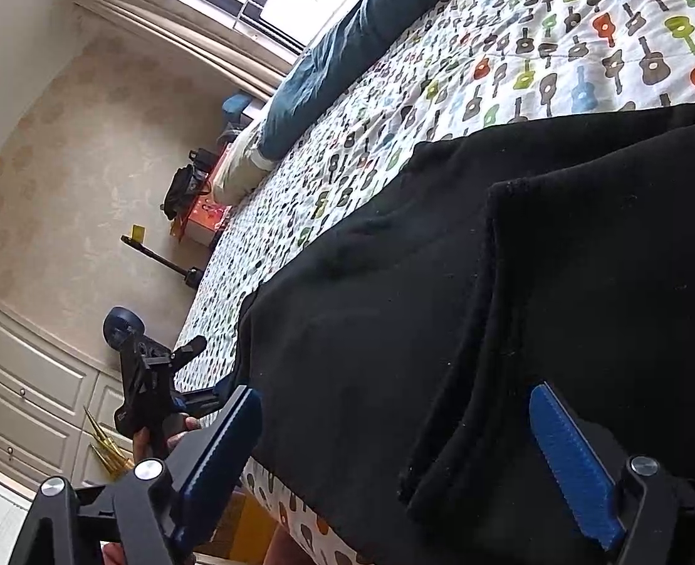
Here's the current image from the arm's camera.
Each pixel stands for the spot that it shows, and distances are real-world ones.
The segment joining the point at (541, 73) and the point at (402, 202) has a length of 0.139 meters.
As the crow flies, the point at (442, 365) to the point at (623, 260) is 0.089 meters.
Straight-line distance, the point at (161, 55) to the point at (250, 56): 0.813 meters.
The depth of the point at (353, 17) is 0.735 meters.
The range from the camera to the point at (250, 56) is 2.020 meters.
Relative to the camera, the point at (623, 260) sits at a depth of 0.098 meters.
